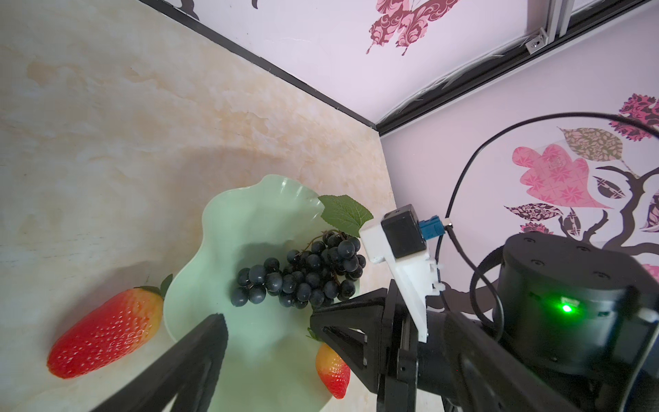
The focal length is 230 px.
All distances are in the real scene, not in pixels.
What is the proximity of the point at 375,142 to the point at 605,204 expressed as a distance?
1.617 feet

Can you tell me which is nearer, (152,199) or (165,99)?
(152,199)

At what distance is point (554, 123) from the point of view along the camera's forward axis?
51.1 cm

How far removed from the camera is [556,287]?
0.422 feet

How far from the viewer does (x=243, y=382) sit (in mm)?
210

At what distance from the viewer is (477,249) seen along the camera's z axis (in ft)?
1.934

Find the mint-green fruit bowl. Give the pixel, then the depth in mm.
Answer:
(220, 220), 212 mm

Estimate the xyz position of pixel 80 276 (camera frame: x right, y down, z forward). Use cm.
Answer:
(-18.8, 5.6, 17.1)

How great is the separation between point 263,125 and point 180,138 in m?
0.122

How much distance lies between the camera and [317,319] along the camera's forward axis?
9.12 inches

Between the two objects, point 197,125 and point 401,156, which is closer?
point 197,125

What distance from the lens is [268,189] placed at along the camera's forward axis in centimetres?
25.0

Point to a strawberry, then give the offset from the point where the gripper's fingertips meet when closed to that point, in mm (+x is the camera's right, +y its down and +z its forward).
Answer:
[333, 368], offset (1, 115, 143)

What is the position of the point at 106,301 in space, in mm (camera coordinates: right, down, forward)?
(-175, 76, 178)

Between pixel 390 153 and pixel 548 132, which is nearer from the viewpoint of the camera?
pixel 548 132

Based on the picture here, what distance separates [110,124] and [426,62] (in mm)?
603

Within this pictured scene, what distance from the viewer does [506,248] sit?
16.0cm

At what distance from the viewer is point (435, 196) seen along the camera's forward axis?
65.8 cm

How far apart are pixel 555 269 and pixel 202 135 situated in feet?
1.094
